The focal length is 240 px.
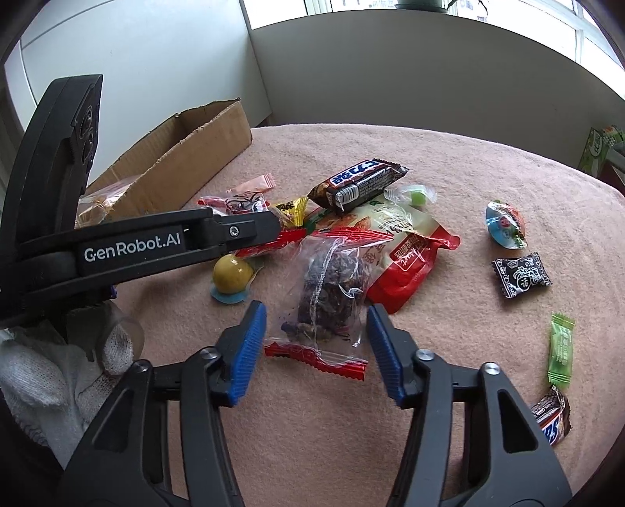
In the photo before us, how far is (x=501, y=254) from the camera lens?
0.424 feet

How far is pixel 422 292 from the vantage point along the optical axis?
12.7 centimetres

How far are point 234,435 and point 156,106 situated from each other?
530mm

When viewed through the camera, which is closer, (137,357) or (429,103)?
(137,357)

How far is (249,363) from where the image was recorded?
0.276 ft

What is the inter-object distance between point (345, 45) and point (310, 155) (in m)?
0.511

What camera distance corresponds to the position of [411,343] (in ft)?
0.266

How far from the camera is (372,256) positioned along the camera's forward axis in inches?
4.88

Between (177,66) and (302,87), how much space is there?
386 millimetres

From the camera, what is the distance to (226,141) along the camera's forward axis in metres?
0.245

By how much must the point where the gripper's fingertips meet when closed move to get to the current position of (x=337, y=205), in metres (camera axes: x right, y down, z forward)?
(0.014, -0.063, 0.027)

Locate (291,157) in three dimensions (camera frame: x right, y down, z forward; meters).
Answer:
(-0.023, -0.093, 0.241)

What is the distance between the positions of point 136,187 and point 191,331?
0.441ft

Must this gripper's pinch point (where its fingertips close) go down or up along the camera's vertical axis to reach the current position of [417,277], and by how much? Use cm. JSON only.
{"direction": "up", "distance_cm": 1.9}

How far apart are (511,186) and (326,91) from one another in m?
0.615

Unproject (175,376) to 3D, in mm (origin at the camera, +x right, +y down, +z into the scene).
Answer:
(-48, 46, 65)

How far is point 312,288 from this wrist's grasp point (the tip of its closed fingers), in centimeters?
2.6

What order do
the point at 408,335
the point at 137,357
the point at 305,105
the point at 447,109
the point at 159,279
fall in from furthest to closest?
the point at 305,105 > the point at 447,109 > the point at 159,279 > the point at 137,357 > the point at 408,335

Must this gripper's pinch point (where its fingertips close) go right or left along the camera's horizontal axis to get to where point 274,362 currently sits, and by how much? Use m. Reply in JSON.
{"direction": "left", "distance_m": 0.022}

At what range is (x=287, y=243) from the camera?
161mm

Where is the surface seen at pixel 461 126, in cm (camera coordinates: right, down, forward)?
(42.7, -34.5, 53.5)

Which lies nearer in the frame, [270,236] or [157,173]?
[270,236]

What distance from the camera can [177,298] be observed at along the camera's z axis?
0.498 ft

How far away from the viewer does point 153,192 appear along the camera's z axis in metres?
0.184

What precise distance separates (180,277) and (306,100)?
26.92 inches

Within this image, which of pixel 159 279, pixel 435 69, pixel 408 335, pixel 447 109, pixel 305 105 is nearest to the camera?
pixel 408 335
